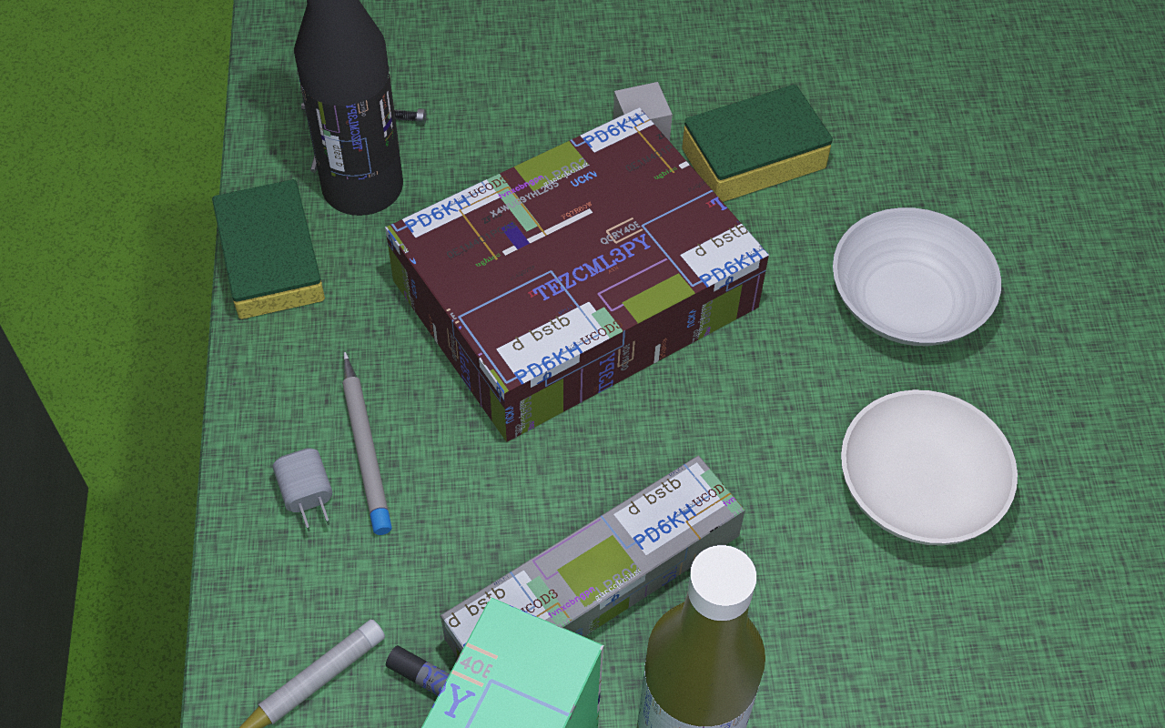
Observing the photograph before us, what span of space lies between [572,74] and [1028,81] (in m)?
0.355

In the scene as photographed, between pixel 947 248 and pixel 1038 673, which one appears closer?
pixel 1038 673

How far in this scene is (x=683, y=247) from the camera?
1.002m

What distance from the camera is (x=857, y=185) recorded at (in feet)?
3.655

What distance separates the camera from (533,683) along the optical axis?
0.742 meters

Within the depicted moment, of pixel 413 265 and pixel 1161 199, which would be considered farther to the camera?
pixel 1161 199

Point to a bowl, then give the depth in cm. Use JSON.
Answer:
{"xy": [928, 467], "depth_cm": 98.0}

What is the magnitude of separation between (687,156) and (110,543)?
3.449ft

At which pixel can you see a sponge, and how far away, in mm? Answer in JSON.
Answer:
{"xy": [756, 143], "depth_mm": 1091}

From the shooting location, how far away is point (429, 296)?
0.990 m

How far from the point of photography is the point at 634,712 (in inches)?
35.05

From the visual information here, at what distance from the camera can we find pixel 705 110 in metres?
1.152

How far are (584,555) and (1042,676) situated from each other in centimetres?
28.5

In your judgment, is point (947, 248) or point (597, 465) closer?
point (597, 465)

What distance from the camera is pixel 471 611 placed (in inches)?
34.82

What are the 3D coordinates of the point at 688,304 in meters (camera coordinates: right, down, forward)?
(0.069, -0.039, 0.988)

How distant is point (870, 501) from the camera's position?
37.80 inches

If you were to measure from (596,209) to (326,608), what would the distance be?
318 mm

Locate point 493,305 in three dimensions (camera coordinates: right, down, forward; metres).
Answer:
(-0.057, -0.038, 0.974)
